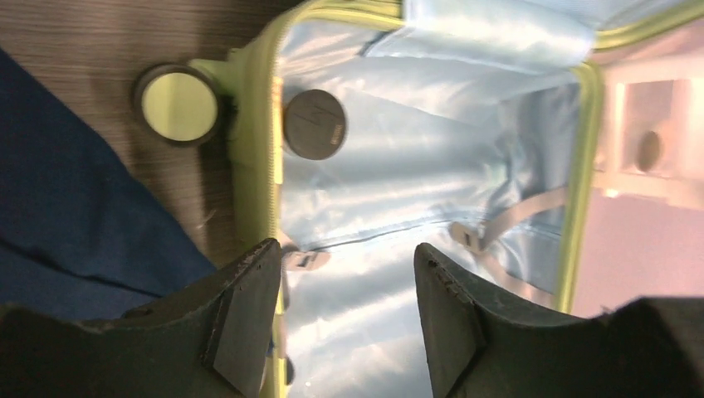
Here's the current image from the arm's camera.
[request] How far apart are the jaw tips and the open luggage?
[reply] Approx. 105mm.
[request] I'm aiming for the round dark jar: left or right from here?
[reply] Left.
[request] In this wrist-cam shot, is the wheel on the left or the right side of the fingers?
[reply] Left.
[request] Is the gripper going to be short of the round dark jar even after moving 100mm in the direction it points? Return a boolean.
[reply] True
